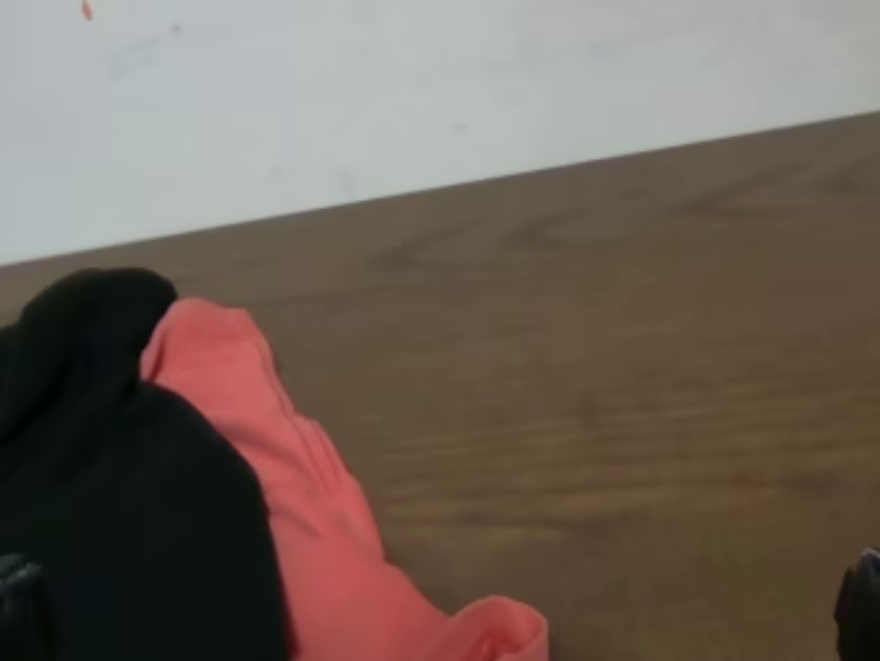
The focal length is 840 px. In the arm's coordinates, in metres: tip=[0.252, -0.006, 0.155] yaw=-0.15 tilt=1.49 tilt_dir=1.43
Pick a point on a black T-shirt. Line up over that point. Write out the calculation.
Black T-shirt: pixel (6, 507)
Going straight down, the gripper lands: below the image
Offset right in the image ~ -0.217 m
Offset up in the image ~ 0.202 m
Image right, in the arm's axes = (cos(yaw), sin(yaw)) = (cos(-0.15), sin(-0.15)) = (0.989, -0.149)
Image up, in the arm's axes = (-sin(yaw), cos(yaw)) = (0.149, 0.989)
Move = offset right * image right + offset up * image up = -0.217 * (0.989, -0.149) + 0.202 * (0.149, 0.989) = (-0.185, 0.232) m
Goal = tip + move = (0.252, -0.006) + (-0.185, 0.232) = (0.067, 0.226) m
Length of the move = sqrt((-0.185)**2 + 0.232**2) = 0.297 m
Already lined up (within 0.02 m)? 0.297 >= 0.02, so no
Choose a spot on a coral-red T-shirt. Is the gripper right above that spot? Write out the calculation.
Coral-red T-shirt: pixel (304, 531)
Going straight down, the gripper lands: below the image
Offset right in the image ~ -0.077 m
Offset up in the image ~ 0.169 m
Image right, in the arm's axes = (cos(yaw), sin(yaw)) = (cos(-0.15), sin(-0.15)) = (0.989, -0.149)
Image up, in the arm's axes = (-sin(yaw), cos(yaw)) = (0.149, 0.989)
Move = offset right * image right + offset up * image up = -0.077 * (0.989, -0.149) + 0.169 * (0.149, 0.989) = (-0.051, 0.179) m
Goal = tip + move = (0.252, -0.006) + (-0.051, 0.179) = (0.201, 0.173) m
Length of the move = sqrt((-0.051)**2 + 0.179**2) = 0.186 m
Lined up (within 0.02 m)? 0.186 >= 0.02, so no
